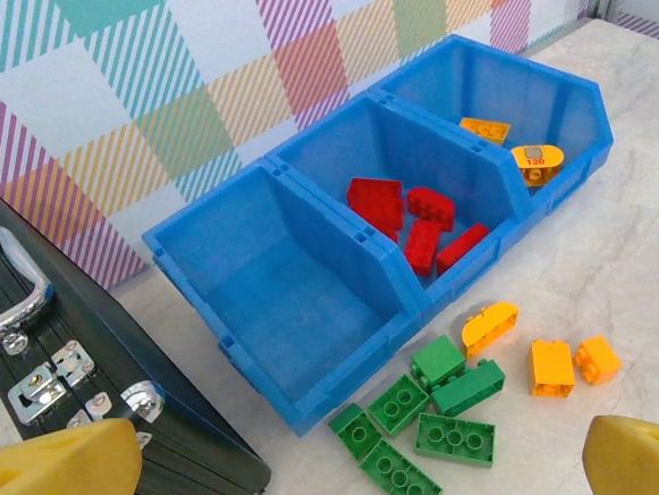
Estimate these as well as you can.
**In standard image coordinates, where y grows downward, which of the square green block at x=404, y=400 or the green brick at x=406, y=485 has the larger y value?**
the green brick

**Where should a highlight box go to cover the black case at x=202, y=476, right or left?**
left

